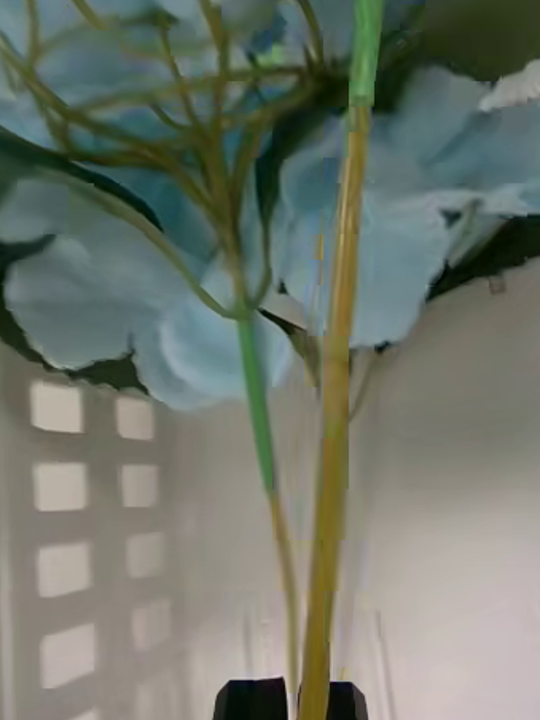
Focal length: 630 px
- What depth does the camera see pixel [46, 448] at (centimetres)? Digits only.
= 19.8
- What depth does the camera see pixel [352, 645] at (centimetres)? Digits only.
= 21.4
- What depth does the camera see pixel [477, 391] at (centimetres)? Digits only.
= 21.8
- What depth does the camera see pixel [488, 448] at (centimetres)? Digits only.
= 21.2
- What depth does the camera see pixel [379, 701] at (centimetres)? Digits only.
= 20.7
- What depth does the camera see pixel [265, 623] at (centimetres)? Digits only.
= 22.4
